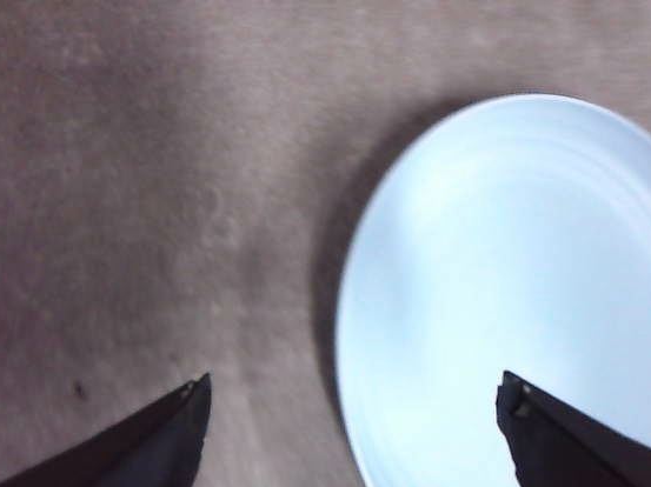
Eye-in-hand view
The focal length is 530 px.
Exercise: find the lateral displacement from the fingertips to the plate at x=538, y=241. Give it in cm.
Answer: right 8.1
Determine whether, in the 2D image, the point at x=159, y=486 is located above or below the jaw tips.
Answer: below
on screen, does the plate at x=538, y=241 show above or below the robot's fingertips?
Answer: above
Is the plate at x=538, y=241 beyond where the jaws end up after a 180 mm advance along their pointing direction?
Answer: no
